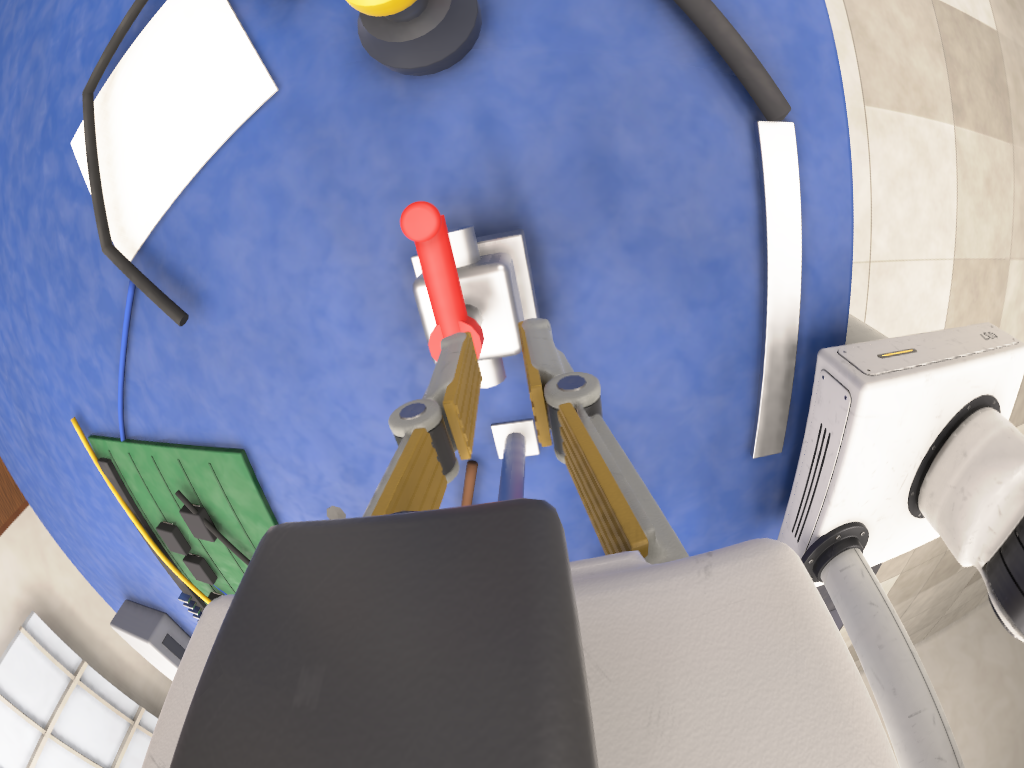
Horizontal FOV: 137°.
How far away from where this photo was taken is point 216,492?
1.651 feet

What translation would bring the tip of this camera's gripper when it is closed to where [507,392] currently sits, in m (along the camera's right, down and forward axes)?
(0.001, 0.014, 0.240)

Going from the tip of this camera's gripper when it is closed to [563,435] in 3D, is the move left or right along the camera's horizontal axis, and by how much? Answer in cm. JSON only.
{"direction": "right", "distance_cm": 2.0}

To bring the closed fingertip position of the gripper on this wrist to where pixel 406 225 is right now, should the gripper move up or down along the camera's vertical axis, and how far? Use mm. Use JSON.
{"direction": "up", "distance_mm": 76}

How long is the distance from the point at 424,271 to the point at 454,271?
17 mm

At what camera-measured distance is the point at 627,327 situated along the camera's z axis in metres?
0.375

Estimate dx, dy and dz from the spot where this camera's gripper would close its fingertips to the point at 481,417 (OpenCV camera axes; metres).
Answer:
(-0.026, 0.040, 0.255)

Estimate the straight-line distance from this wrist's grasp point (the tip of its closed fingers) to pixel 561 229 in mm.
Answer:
212

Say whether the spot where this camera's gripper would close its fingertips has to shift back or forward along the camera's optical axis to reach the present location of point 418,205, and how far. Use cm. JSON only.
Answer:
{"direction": "forward", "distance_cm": 3.0}

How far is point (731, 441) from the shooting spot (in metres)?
0.427

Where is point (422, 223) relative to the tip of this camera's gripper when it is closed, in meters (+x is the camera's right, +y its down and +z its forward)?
(-0.041, -0.077, 0.034)

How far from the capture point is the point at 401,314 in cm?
38.1

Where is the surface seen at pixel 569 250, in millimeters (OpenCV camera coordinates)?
(49, -113, 347)

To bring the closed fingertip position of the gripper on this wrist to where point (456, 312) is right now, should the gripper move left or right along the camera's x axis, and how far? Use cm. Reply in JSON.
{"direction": "left", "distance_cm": 2.6}

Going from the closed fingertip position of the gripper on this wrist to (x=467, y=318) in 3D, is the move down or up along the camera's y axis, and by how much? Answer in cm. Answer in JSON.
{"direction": "up", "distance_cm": 3.2}

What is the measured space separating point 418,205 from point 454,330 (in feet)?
0.244

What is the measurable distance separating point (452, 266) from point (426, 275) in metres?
0.015

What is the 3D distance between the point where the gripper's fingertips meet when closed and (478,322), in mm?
108

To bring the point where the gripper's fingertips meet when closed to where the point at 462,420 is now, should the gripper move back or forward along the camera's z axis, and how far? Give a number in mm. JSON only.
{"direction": "back", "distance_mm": 34}

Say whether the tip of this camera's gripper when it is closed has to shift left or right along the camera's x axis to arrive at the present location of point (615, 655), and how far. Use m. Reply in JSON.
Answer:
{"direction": "right", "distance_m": 0.017}
